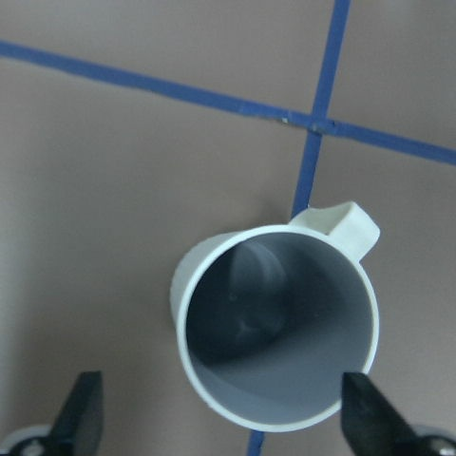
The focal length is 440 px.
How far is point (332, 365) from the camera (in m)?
0.207
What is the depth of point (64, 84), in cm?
26.1
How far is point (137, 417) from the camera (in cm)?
26.6
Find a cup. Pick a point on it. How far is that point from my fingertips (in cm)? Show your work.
Where the fingertips would meet: at (219, 387), depth ≈ 16.0 cm
Cup: at (274, 301), depth ≈ 26.9 cm
Ahead = object depth - fingertip depth = 26.9 - 16.0 = 10.9 cm
Right of the fingertips ≈ 4.2 cm
Down from the fingertips ≈ -1.4 cm
Straight-line distance = √(ahead² + right² + down²) = √(10.9² + 4.2² + (-1.4)²) = 11.8 cm
